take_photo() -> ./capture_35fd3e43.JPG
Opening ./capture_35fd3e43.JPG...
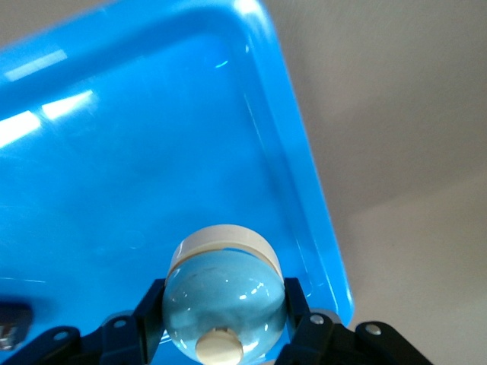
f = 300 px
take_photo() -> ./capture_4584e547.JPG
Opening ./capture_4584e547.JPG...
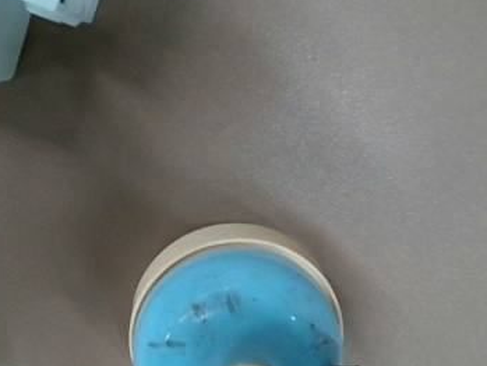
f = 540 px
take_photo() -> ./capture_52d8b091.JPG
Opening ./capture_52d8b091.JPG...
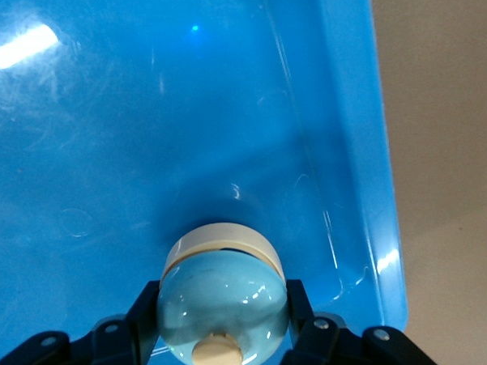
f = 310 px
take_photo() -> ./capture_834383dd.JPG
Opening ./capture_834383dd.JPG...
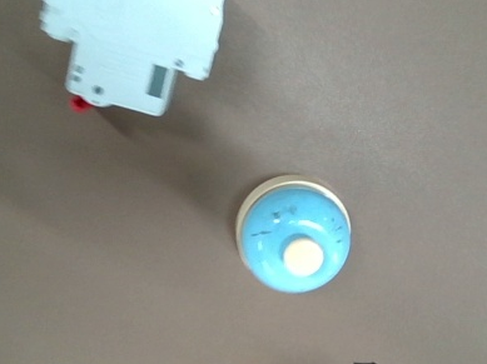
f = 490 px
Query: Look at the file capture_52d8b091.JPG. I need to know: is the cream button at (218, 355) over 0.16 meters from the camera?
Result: No.
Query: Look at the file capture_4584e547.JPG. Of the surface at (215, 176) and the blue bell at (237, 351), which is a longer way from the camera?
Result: The surface at (215, 176) lies farther out.
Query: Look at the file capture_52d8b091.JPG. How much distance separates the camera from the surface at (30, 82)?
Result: Approximately 0.118 meters.
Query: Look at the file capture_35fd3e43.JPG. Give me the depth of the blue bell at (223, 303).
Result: The blue bell at (223, 303) sits about 0.117 meters away.
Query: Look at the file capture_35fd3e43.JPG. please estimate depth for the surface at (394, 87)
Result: Somewhere near 0.185 meters.
